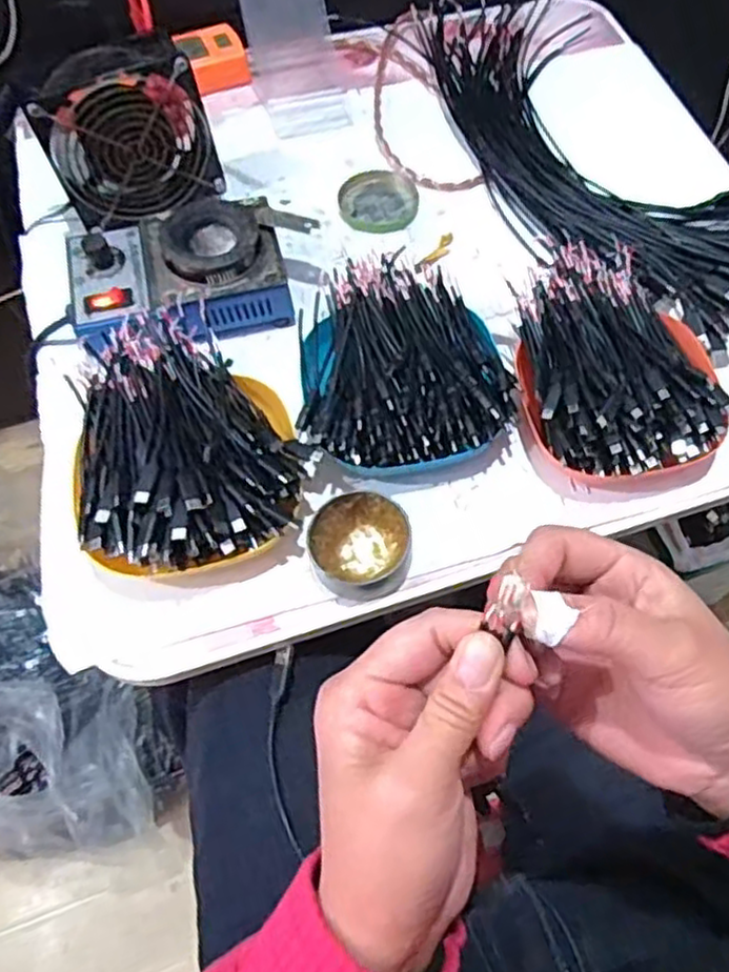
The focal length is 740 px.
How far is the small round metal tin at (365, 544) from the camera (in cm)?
47.2
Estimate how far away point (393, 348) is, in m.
0.491
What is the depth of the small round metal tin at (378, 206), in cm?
62.8
